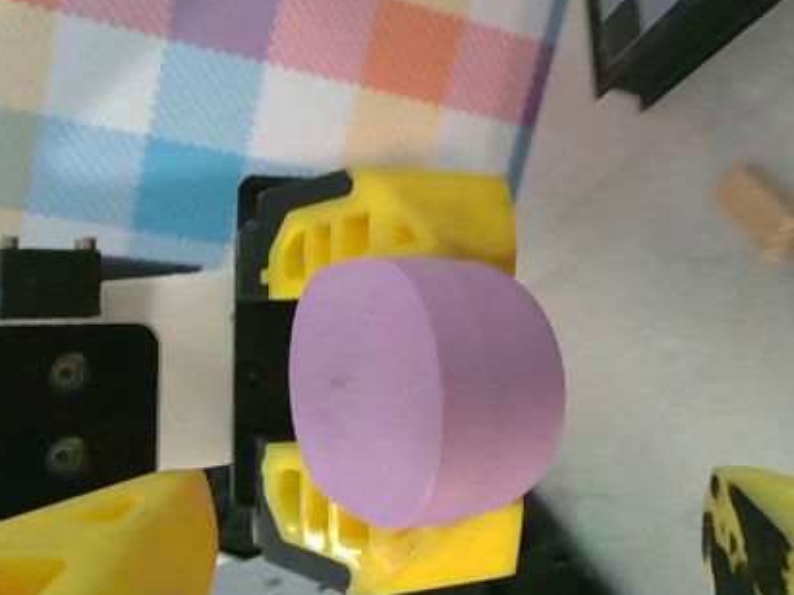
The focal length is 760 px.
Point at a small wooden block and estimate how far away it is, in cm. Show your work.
Pixel: (762, 211)
Edge pixels: (738, 231), (782, 187)
Span in the image = sqrt((782 - 738)^2 + (231 - 187)^2) = 62 px
Physical span ≈ 3.5 cm
Distance = focal length * physical span / span in the image = 760 * 3.5 / 62 = 42.9 cm
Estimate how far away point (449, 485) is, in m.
0.100
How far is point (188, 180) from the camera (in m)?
0.693
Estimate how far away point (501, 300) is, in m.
0.107
